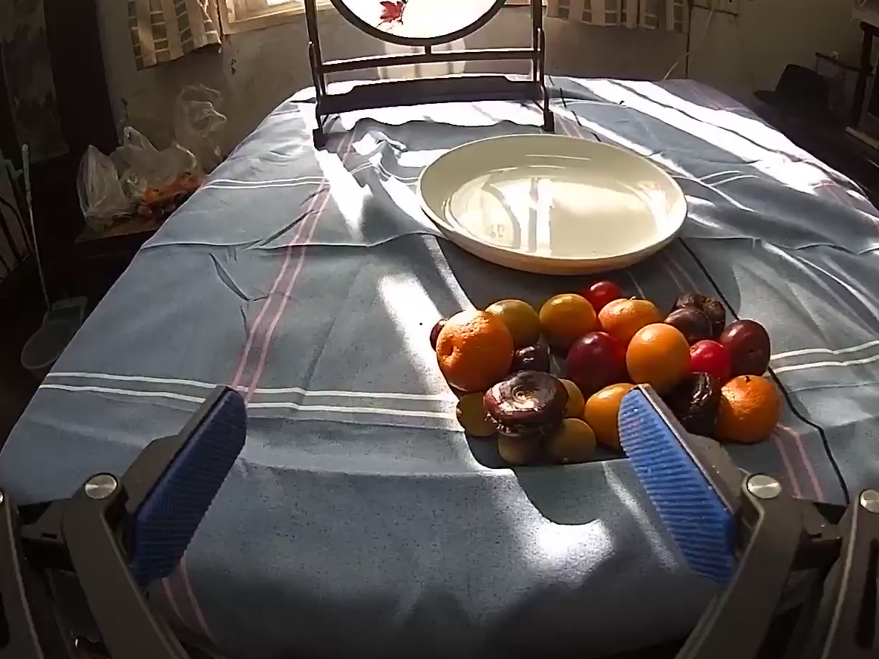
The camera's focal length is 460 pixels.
[INFO] width of the orange near (475, 351): 4 centimeters.
[INFO] range to the orange near (475, 351): 24 centimeters.
[INFO] the dark wrinkled fruit near (694, 401) distance to camera: 20 centimeters.
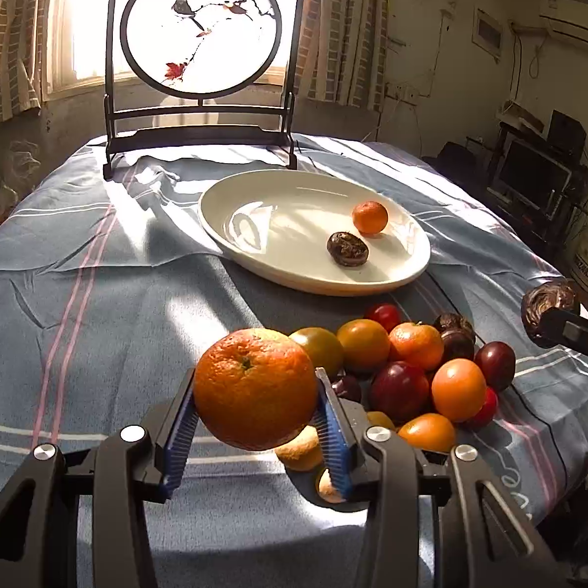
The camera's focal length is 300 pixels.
[INFO] range to the orange near (253, 388): 9 centimeters.
[INFO] the dark wrinkled fruit near (346, 248) distance to camera: 28 centimeters.
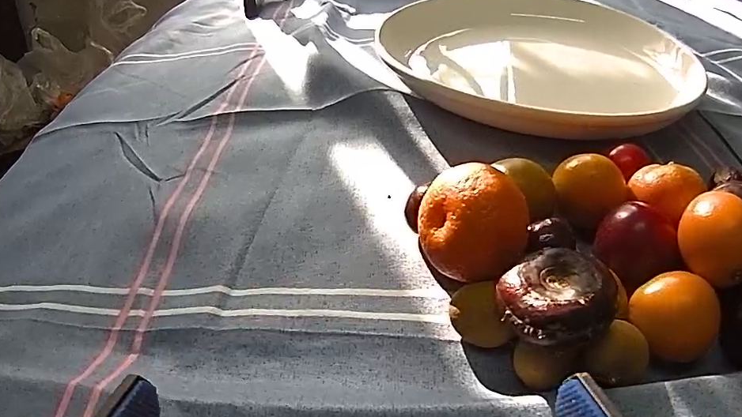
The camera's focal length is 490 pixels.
[INFO] range to the dark wrinkled fruit near (557, 298): 14 centimeters.
[INFO] the orange near (473, 216) distance to camera: 17 centimeters.
